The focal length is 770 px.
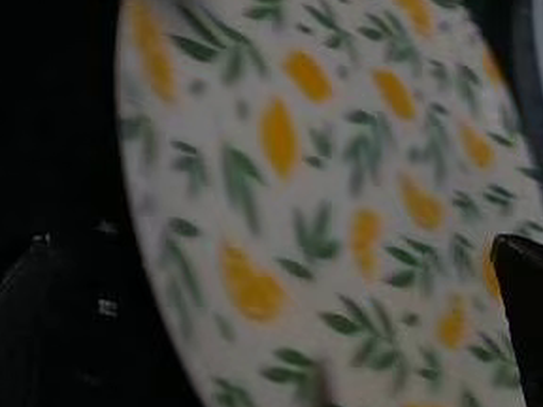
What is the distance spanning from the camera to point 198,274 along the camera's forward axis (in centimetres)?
14.9

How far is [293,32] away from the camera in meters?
0.200

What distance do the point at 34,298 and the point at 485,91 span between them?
7.92 inches

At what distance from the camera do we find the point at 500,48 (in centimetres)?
29.7

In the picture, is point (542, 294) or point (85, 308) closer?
point (542, 294)

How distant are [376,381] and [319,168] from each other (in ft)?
0.171

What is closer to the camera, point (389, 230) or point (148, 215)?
point (148, 215)

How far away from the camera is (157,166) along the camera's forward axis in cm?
14.8

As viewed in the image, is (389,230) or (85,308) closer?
(85,308)

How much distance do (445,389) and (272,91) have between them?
89 millimetres

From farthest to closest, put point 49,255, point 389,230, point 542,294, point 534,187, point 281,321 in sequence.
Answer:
point 534,187, point 389,230, point 281,321, point 49,255, point 542,294

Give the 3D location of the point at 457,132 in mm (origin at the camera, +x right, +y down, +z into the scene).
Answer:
(59, -23, 252)

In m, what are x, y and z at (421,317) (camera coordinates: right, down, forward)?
(0.039, 0.030, 0.209)

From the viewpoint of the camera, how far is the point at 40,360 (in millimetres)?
102

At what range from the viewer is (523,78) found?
30.4 cm

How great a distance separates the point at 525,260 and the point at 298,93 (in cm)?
10.2

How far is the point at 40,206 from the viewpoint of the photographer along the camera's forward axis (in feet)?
0.442

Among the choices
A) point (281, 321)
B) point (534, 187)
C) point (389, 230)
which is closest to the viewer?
point (281, 321)

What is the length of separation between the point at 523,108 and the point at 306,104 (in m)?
0.135

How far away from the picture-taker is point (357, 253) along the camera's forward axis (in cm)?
19.5

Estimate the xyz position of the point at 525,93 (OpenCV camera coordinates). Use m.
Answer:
(0.097, -0.043, 0.302)

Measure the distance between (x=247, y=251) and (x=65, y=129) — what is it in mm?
46

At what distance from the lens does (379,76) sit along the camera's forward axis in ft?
0.745
